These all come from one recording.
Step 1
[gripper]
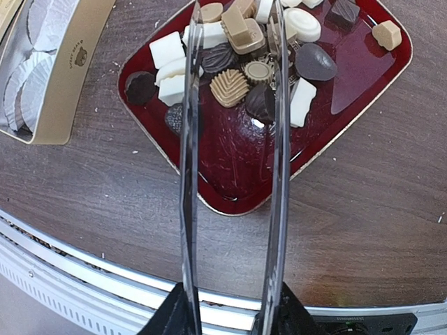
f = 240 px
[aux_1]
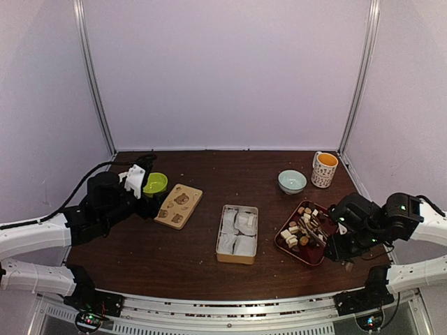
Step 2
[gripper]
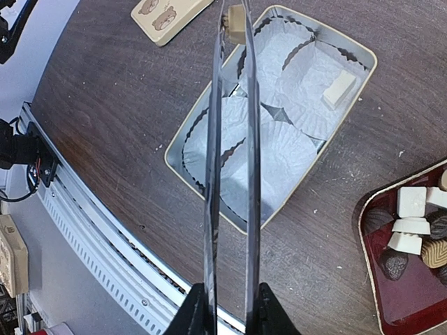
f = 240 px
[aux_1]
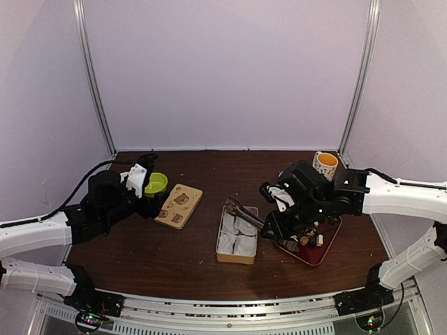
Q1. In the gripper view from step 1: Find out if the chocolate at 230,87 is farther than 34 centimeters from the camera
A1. no

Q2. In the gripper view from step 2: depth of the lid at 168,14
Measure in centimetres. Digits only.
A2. 28.0

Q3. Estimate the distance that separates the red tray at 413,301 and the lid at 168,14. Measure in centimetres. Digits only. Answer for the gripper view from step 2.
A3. 46.5

